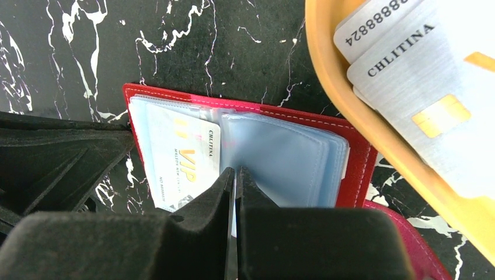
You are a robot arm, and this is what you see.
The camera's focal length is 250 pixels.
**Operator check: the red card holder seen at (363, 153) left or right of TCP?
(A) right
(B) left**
(A)

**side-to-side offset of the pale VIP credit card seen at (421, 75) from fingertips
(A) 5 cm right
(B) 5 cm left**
(A)

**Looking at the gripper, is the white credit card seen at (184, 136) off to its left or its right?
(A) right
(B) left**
(B)

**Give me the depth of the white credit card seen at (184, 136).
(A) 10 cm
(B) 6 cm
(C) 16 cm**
(C)

